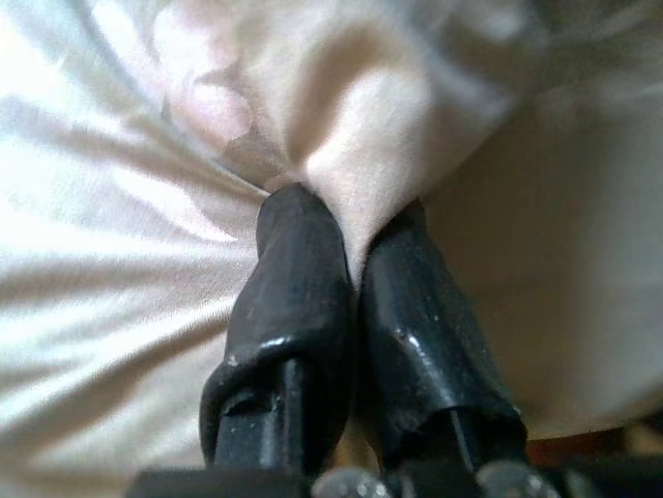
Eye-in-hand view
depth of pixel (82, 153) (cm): 9.3
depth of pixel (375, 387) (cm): 6.0
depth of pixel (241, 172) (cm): 9.0
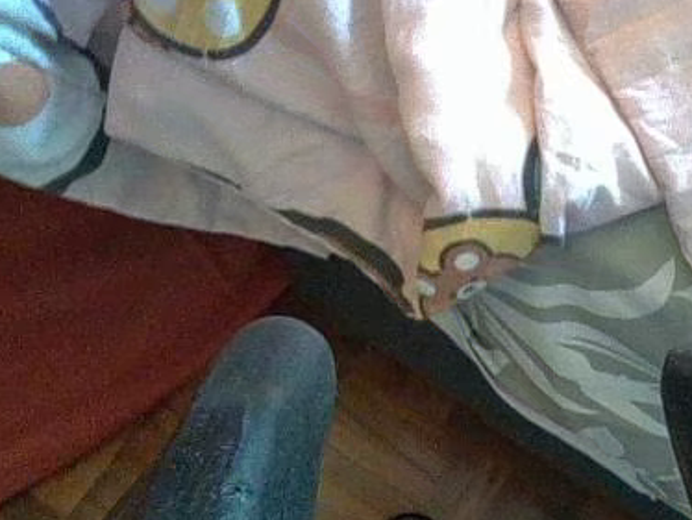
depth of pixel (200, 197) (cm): 37.9
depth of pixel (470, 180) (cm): 25.8
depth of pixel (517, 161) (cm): 25.8
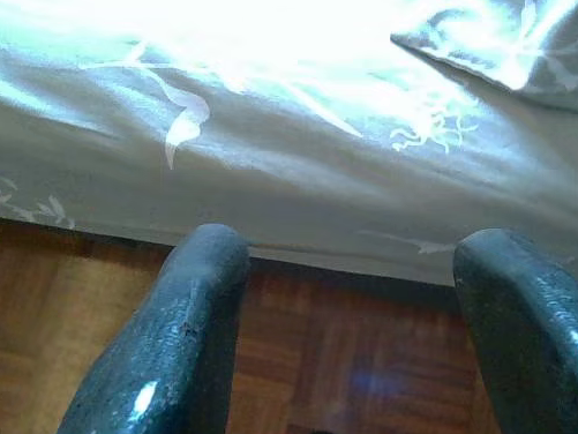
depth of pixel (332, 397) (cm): 66.2
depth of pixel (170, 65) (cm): 32.3
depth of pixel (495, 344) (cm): 8.2
